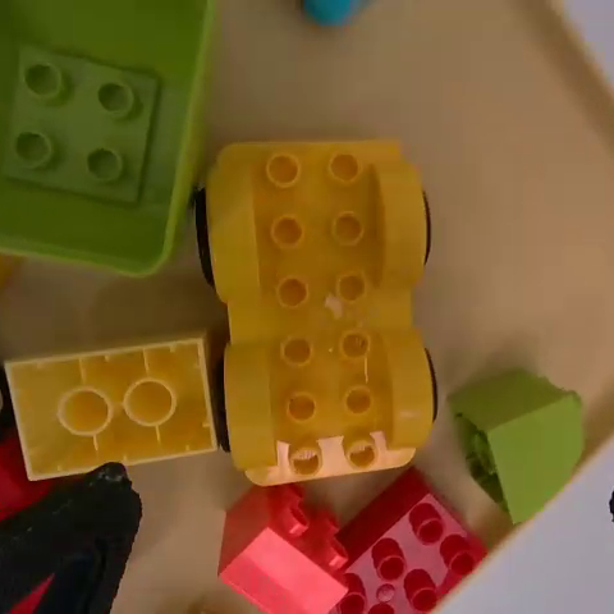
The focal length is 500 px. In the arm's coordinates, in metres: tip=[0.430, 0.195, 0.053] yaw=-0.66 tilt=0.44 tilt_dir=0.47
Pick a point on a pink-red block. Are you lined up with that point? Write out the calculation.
Pink-red block: at (279, 550)
Going straight down, the gripper lands at: (338, 420)
Gap right in the picture: about -0.017 m
Gap up in the picture: about -0.033 m
Picture right, in the arm's axes = (cos(yaw), sin(yaw)) = (cos(-0.66), sin(-0.66)) = (0.790, -0.613)
Picture up, in the arm's axes = (-sin(yaw), cos(yaw)) = (0.613, 0.790)
Move = gap right * picture right + gap up * picture up = -0.017 * (0.790, -0.613) + (-0.033) * (0.613, 0.790) = (-0.034, -0.016) m
New position = tip + move = (0.430, 0.195) + (-0.034, -0.016) = (0.396, 0.179) m
Length of the move = sqrt((-0.034)^2 + (-0.016)^2) = 0.038 m
Lined up (within 0.02 m)? 0.038 >= 0.02, so no
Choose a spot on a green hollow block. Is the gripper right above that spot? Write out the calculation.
Green hollow block: at (85, 129)
Going straight down, the gripper lands at: (338, 420)
Gap right in the picture: about -0.064 m
Gap up in the picture: about 0.079 m
Picture right, in the arm's axes = (cos(yaw), sin(yaw)) = (cos(-0.66), sin(-0.66)) = (0.790, -0.613)
Picture up, in the arm's axes = (-sin(yaw), cos(yaw)) = (0.613, 0.790)
Move = gap right * picture right + gap up * picture up = -0.064 * (0.790, -0.613) + 0.079 * (0.613, 0.790) = (-0.002, 0.102) m
New position = tip + move = (0.430, 0.195) + (-0.002, 0.102) = (0.428, 0.297) m
Length of the move = sqrt((-0.002)^2 + 0.102^2) = 0.102 m
Lined up (within 0.02 m)? 0.102 >= 0.02, so no
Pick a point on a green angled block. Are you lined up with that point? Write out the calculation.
Green angled block: at (526, 443)
Going straight down, the gripper lands at: (338, 420)
Gap right in the picture: about 0.056 m
Gap up in the picture: about -0.008 m
Picture right, in the arm's axes = (cos(yaw), sin(yaw)) = (cos(-0.66), sin(-0.66)) = (0.790, -0.613)
Picture up, in the arm's axes = (-sin(yaw), cos(yaw)) = (0.613, 0.790)
Move = gap right * picture right + gap up * picture up = 0.056 * (0.790, -0.613) + (-0.008) * (0.613, 0.790) = (0.039, -0.041) m
New position = tip + move = (0.430, 0.195) + (0.039, -0.041) = (0.469, 0.154) m
Length of the move = sqrt(0.039^2 + (-0.041)^2) = 0.057 m
Lined up (within 0.02 m)? 0.057 >= 0.02, so no
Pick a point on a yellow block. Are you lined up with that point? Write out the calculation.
Yellow block: at (118, 407)
Going straight down, the gripper lands at: (338, 420)
Gap right in the picture: about -0.059 m
Gap up in the picture: about 0.006 m
Picture right, in the arm's axes = (cos(yaw), sin(yaw)) = (cos(-0.66), sin(-0.66)) = (0.790, -0.613)
Picture up, in the arm's axes = (-sin(yaw), cos(yaw)) = (0.613, 0.790)
Move = gap right * picture right + gap up * picture up = -0.059 * (0.790, -0.613) + 0.006 * (0.613, 0.790) = (-0.043, 0.041) m
New position = tip + move = (0.430, 0.195) + (-0.043, 0.041) = (0.387, 0.236) m
Length of the move = sqrt((-0.043)^2 + 0.041^2) = 0.059 m
Lined up (within 0.02 m)? 0.059 >= 0.02, so no
